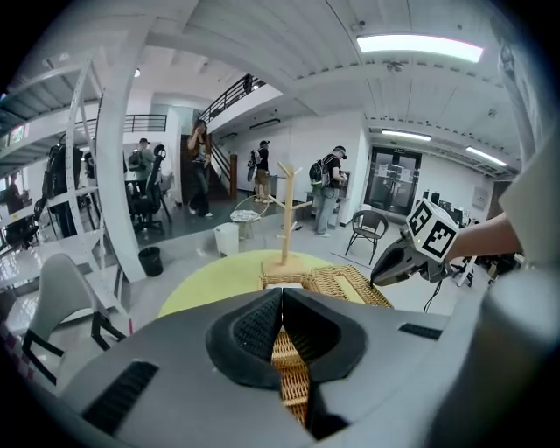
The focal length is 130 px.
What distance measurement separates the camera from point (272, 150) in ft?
12.654

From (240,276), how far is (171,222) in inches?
81.66

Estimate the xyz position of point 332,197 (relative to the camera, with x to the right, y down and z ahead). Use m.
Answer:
(0.910, -0.442, 2.185)

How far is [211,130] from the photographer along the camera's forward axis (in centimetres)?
384.3

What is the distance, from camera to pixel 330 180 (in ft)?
6.823

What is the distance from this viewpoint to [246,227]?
2.099m

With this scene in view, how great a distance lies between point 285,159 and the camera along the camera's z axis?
365.2 cm

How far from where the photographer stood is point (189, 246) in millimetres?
1513

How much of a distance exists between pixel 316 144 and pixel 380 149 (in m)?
2.994

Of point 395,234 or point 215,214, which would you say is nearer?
point 215,214

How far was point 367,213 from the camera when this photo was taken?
1918 millimetres

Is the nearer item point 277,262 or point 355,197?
point 277,262

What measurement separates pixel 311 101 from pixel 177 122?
2.939 m

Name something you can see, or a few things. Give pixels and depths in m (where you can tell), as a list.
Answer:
- box [328, 283]
- stand [286, 211]: 0.397 m

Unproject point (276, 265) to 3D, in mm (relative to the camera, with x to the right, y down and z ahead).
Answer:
(-9, 150, 450)

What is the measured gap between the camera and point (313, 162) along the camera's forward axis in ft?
10.356

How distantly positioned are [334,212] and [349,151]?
4.690 ft

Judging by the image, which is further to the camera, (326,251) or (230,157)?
(230,157)
